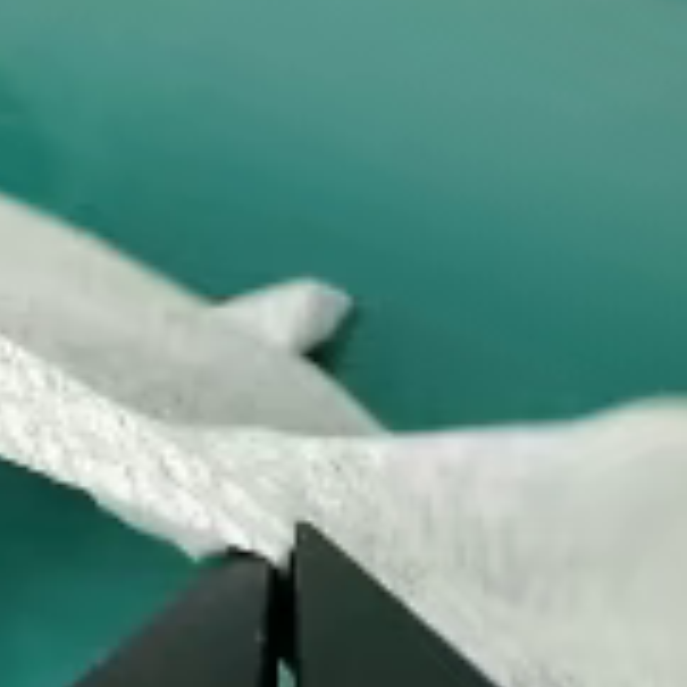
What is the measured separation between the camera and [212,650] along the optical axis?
0.412ft

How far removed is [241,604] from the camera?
138 millimetres

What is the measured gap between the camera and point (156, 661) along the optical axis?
12.2 cm

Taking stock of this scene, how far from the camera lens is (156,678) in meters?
0.119

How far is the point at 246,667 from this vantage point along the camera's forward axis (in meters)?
0.124

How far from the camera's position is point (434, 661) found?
0.403 feet

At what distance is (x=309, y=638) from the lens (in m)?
0.130

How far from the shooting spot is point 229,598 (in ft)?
0.457
